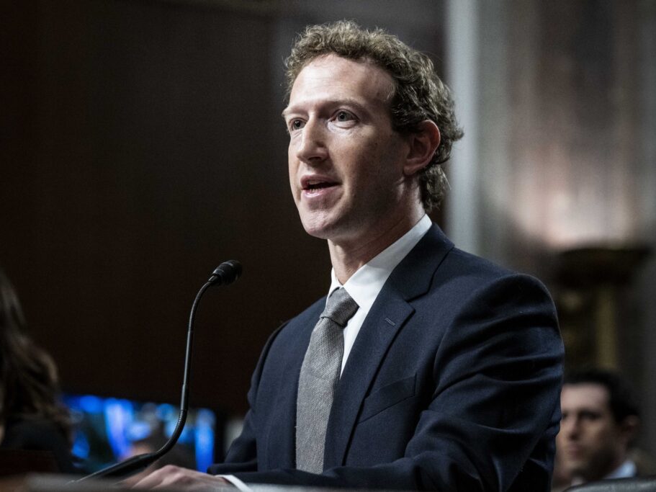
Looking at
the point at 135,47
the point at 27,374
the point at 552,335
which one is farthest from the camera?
the point at 135,47

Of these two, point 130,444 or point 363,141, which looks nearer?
point 363,141

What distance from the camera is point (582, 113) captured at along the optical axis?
9198mm

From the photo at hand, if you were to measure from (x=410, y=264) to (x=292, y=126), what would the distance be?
1.46 feet

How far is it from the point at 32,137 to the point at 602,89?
4608mm

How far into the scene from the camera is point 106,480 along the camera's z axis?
2002 millimetres

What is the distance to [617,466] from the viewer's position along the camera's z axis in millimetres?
5257

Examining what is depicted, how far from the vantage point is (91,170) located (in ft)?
25.3

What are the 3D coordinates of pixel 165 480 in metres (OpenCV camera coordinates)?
(-0.25, 0.36, 1.72)

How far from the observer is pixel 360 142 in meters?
2.42

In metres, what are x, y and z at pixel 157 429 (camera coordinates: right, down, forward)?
(-0.97, 1.04, 6.30)

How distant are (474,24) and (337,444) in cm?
723

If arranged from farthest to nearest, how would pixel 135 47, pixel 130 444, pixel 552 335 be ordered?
pixel 135 47 > pixel 130 444 > pixel 552 335

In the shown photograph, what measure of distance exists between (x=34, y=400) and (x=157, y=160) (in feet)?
14.7

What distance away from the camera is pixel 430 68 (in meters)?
2.69

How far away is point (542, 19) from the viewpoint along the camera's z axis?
29.9 ft

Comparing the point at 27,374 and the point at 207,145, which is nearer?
the point at 27,374

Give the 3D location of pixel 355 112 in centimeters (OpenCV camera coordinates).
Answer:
(6, -29, 244)

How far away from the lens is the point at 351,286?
8.02 feet

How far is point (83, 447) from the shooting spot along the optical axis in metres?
6.05

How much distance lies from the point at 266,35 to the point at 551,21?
97.1 inches

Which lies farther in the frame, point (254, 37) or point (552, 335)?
point (254, 37)

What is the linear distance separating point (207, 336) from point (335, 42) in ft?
18.7
